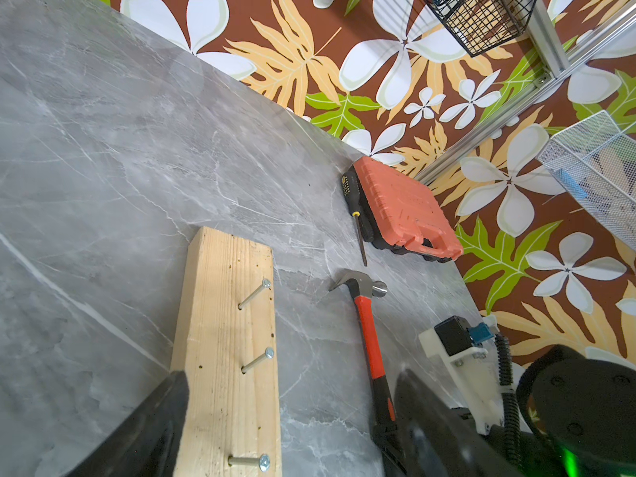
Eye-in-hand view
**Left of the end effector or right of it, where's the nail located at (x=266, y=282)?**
left

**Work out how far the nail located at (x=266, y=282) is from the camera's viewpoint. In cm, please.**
21.0 centimeters or so.

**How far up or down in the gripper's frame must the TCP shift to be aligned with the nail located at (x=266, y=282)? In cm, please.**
You'd move 3.8 centimeters down.

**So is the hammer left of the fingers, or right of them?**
Right, I think.

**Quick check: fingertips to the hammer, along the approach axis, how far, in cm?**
Something like 26.2 centimeters.

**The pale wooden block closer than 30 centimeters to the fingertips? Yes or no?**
Yes

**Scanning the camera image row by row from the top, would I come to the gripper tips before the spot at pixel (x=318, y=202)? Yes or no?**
No.

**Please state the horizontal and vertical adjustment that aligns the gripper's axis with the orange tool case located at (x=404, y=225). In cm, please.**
You'd move 20.7 centimeters right and 11.6 centimeters down.

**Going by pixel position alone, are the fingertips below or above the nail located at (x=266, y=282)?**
In the frame, the fingertips are below the nail located at (x=266, y=282).

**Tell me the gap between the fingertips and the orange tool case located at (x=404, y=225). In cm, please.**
44.5 centimeters from the fingertips.

